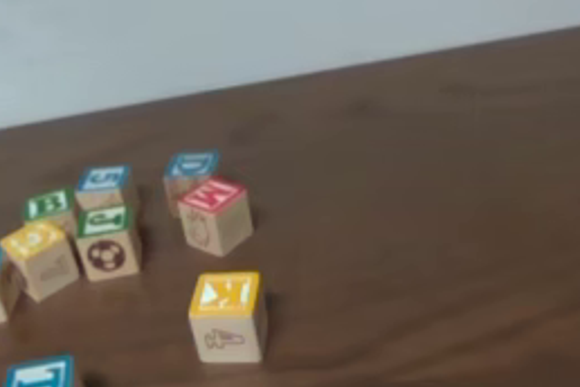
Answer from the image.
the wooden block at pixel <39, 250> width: 1.2 in
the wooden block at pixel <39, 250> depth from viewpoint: 15.8 in
